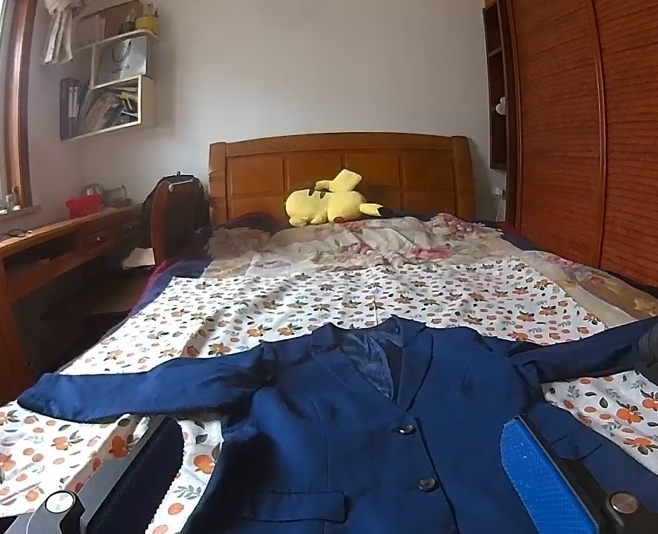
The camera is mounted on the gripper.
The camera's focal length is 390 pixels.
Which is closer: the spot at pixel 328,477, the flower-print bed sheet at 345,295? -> spot at pixel 328,477
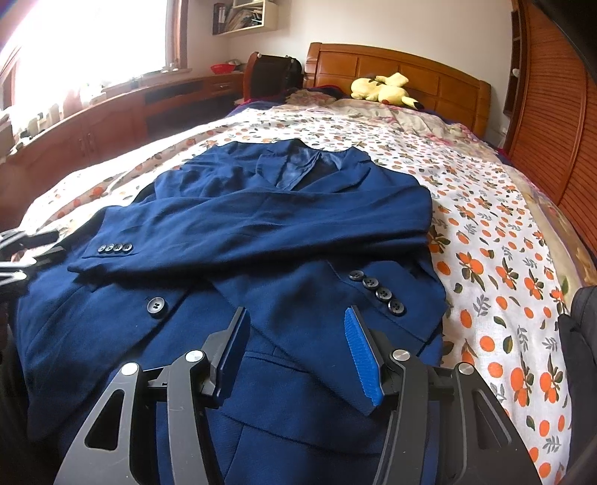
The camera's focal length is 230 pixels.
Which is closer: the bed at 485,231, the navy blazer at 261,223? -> navy blazer
